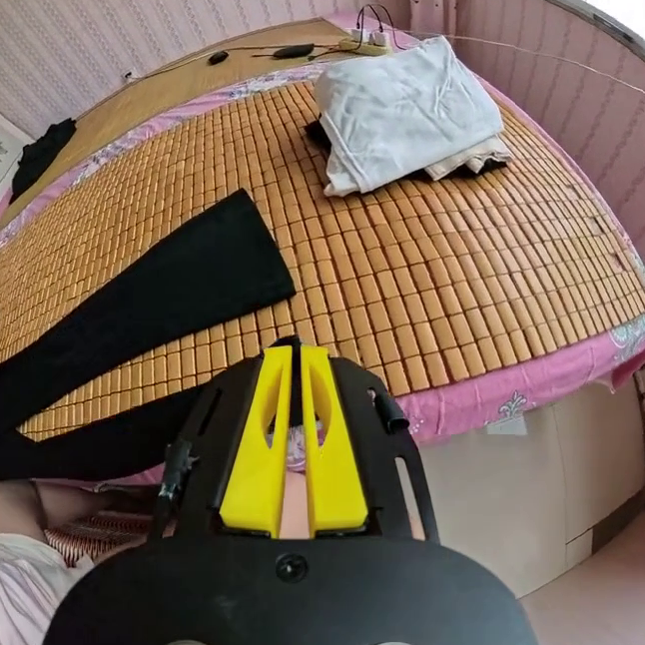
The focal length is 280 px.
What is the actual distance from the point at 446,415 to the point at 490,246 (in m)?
0.26

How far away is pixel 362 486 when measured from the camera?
6.2 centimetres

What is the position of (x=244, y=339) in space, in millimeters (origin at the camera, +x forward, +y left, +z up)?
(366, 105, -23)

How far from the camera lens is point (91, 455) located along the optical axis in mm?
331

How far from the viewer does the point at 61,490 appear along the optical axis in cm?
39.3

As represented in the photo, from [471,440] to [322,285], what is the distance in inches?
28.32

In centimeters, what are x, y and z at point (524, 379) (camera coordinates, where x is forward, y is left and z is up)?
(31.4, -27.0, -6.9)

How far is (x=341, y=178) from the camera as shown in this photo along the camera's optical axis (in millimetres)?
417

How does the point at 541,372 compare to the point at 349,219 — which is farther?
the point at 349,219

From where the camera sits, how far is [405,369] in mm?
331

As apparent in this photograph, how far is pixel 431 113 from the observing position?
398 mm

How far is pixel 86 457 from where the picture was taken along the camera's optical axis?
330mm

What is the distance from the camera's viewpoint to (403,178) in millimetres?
449

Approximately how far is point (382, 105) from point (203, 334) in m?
0.48

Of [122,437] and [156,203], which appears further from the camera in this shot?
[156,203]

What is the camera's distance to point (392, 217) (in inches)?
16.40

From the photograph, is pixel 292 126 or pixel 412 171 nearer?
pixel 412 171

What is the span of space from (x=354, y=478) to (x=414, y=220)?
420 millimetres

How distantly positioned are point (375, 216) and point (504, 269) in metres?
0.21

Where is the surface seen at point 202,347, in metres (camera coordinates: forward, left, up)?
(0.368, 0.169, -0.034)

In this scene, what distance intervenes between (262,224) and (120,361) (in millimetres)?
325
